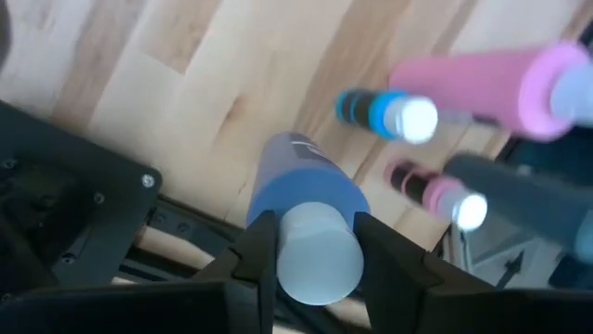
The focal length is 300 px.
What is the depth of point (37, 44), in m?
0.206
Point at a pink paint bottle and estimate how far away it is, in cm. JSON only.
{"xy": [437, 191], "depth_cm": 23.3}
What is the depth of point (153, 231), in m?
0.263
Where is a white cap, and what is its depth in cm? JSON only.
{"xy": [410, 121], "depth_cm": 18.5}
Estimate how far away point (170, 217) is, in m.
0.240
